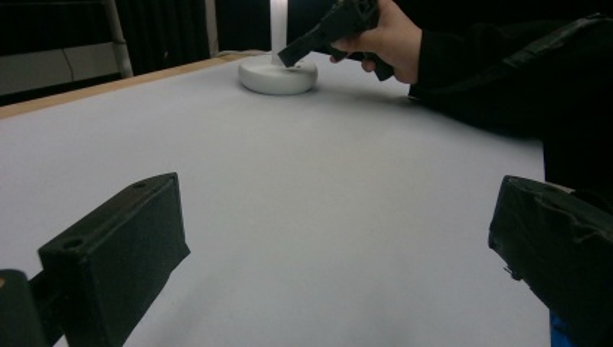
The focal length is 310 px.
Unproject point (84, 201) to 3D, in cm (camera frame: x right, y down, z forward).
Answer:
(-16.5, 2.1, 23.2)

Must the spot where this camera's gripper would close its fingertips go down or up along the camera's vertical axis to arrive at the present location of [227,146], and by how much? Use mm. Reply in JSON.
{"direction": "up", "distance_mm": 34}

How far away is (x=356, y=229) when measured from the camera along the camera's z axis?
8.87 inches

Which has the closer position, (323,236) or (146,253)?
(146,253)

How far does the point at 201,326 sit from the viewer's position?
0.159 metres

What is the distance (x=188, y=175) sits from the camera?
0.880 feet

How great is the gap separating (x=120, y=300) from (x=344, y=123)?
1.089 ft

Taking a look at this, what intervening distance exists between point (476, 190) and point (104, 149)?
344mm

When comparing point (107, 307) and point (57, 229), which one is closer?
point (107, 307)

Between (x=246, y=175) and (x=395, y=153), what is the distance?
6.03 inches

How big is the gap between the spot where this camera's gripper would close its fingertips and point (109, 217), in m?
0.070

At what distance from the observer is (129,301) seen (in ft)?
0.229

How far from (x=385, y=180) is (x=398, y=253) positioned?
0.286 ft

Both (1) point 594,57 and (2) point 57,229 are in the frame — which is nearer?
(2) point 57,229

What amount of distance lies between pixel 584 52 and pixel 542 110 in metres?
0.063

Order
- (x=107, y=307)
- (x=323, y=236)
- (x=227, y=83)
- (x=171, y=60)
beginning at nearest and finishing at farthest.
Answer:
1. (x=107, y=307)
2. (x=323, y=236)
3. (x=227, y=83)
4. (x=171, y=60)

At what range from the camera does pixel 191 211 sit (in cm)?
23.0

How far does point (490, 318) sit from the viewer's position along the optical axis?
172 millimetres

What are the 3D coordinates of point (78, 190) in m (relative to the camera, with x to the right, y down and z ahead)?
(-0.178, 0.013, 0.243)

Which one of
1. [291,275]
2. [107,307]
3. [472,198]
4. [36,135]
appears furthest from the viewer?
[36,135]

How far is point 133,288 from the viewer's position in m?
0.071

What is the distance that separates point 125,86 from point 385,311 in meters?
0.511

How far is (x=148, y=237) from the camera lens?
7.6 cm

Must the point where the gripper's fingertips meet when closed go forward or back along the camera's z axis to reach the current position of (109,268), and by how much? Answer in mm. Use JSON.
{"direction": "back", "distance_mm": 50}

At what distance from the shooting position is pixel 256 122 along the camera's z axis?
36.4 centimetres

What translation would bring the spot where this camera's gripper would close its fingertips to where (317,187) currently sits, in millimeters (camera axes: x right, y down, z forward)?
(-1, 4, 151)

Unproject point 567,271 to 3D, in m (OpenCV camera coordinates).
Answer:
(0.057, 0.021, 0.068)
